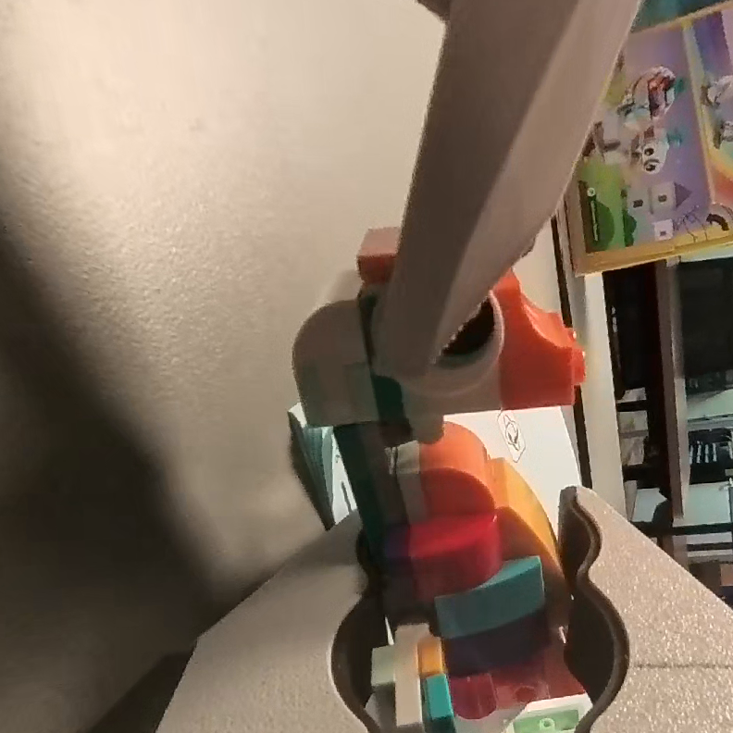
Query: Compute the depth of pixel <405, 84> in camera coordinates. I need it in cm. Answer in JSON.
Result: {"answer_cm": 22.0}
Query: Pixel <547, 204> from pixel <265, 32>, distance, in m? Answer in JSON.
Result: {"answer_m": 0.091}
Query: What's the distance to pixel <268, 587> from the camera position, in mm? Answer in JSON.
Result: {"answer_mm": 105}
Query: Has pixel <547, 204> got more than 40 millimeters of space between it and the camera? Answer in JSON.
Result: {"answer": true}
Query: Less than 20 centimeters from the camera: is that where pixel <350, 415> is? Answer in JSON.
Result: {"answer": true}
